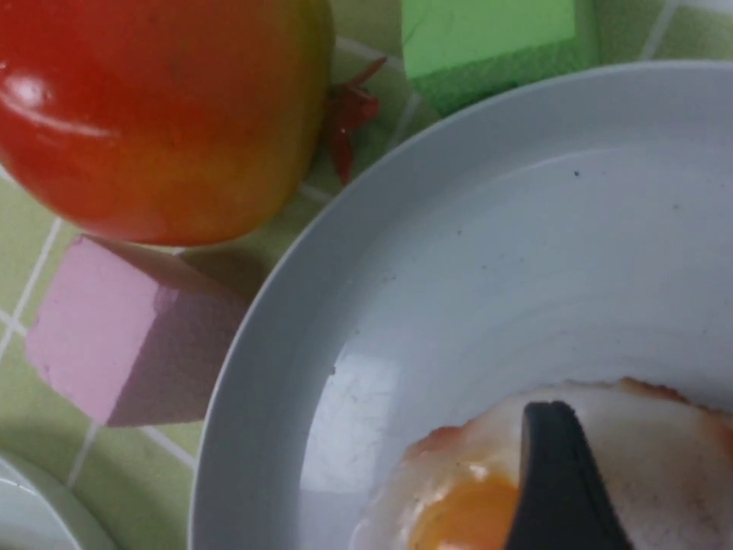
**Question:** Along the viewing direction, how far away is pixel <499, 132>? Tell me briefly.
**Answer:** About 15.0 cm.

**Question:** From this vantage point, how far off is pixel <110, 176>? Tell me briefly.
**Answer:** It's 14.0 cm away.

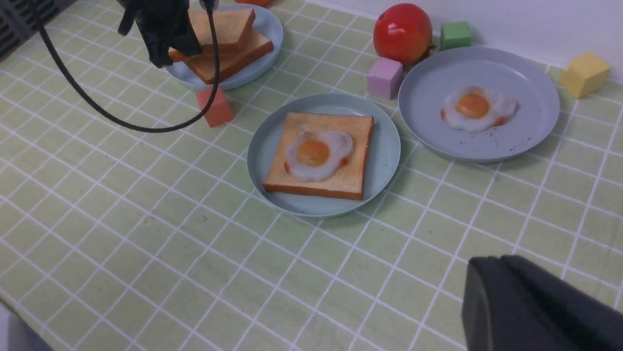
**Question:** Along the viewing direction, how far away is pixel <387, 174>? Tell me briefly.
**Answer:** About 51.5 cm.

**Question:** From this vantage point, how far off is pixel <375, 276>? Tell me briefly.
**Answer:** It's 45.3 cm away.

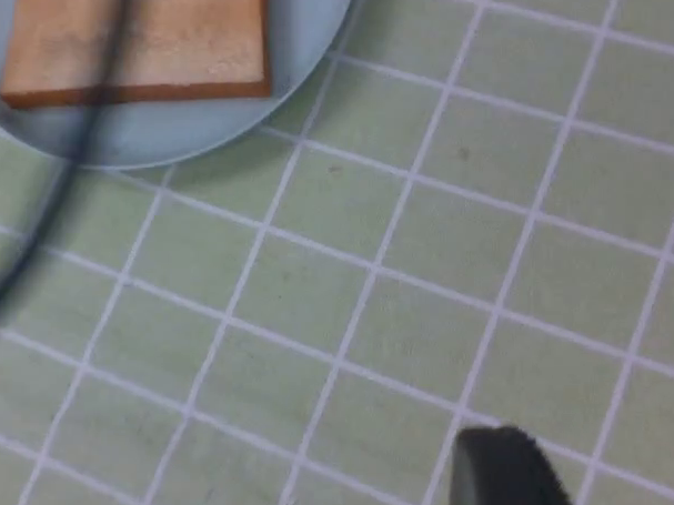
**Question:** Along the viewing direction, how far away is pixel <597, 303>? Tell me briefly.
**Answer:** About 38.5 cm.

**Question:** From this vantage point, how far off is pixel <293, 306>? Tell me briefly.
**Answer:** It's 39.7 cm away.

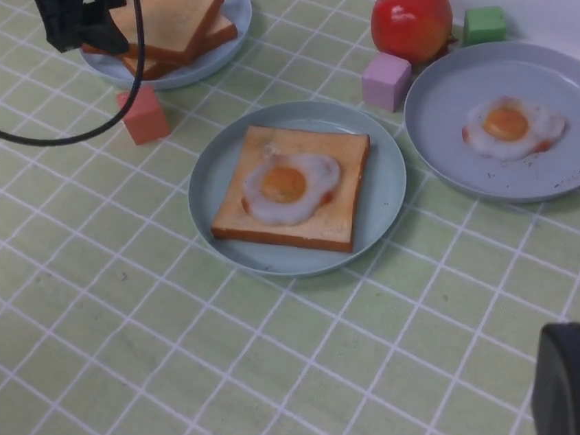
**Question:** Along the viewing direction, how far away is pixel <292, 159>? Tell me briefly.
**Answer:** About 54.2 cm.

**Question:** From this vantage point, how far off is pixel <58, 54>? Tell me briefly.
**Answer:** It's 70.7 cm away.

